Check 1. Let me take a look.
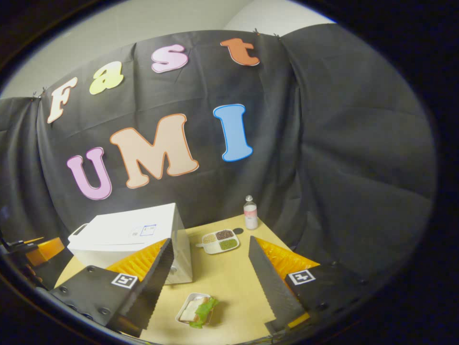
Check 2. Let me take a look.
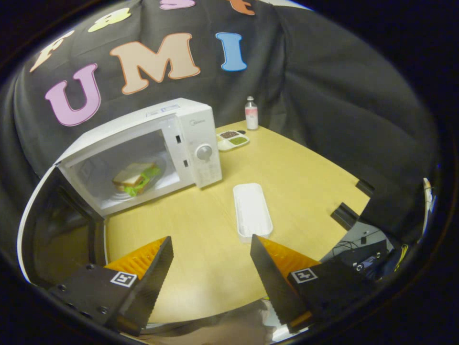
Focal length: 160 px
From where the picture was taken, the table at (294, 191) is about 409mm away.
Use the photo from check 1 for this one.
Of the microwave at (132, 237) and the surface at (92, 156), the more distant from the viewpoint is the surface at (92, 156).
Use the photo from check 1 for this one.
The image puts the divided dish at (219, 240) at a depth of 631mm.
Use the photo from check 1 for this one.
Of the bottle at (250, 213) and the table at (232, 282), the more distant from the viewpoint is the bottle.
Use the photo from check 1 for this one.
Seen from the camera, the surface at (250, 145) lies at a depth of 752mm.
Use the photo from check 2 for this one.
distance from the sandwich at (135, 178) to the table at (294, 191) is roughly 450mm
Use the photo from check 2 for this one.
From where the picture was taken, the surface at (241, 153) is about 581mm away.
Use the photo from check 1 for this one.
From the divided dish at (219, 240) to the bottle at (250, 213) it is 202mm.
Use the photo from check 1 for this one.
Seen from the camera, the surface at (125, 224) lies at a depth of 429mm.
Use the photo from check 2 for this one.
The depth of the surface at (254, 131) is 741mm.
